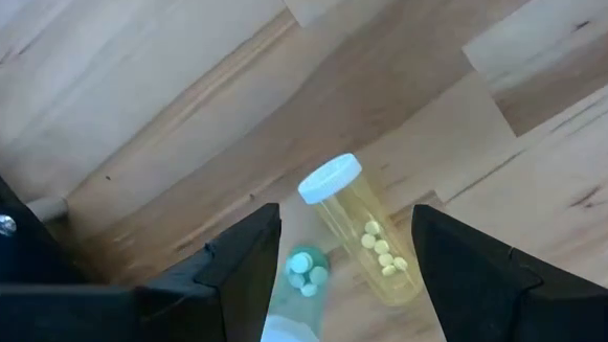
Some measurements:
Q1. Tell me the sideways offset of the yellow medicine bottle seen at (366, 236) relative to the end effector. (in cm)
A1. 1.0 centimetres right

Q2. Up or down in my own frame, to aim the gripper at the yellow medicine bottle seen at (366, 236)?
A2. down

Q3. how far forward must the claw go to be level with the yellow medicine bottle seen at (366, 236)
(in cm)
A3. 3.6 centimetres

